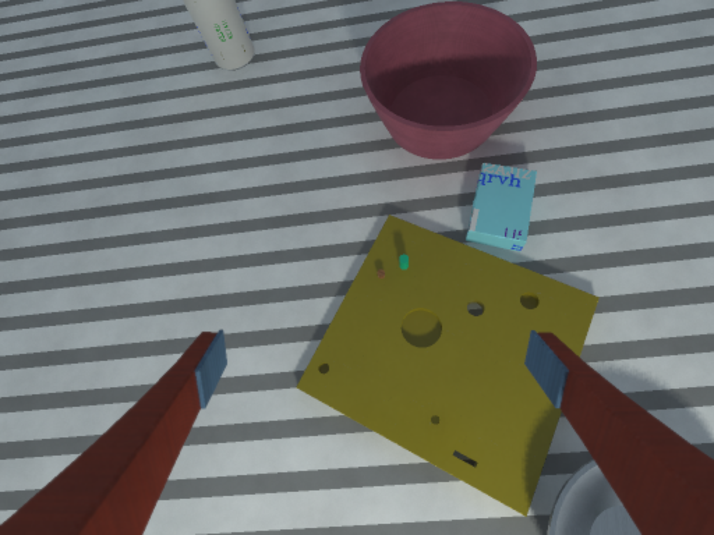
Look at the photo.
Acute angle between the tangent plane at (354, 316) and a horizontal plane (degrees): 0
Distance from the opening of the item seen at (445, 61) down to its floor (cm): 6.8
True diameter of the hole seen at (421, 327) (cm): 3.5
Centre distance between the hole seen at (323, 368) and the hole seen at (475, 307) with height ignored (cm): 14.2
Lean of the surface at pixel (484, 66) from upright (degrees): 19
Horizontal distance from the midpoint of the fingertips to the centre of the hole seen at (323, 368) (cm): 6.3
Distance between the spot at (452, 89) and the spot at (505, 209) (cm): 17.1
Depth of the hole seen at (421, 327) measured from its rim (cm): 0.7
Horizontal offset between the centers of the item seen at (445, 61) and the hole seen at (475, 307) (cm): 22.5
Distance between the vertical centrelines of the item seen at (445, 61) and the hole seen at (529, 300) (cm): 22.7
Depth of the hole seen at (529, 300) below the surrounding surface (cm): 0.7
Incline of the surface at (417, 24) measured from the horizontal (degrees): 74
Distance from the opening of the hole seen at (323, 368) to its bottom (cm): 0.5
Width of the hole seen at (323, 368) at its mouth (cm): 1.0
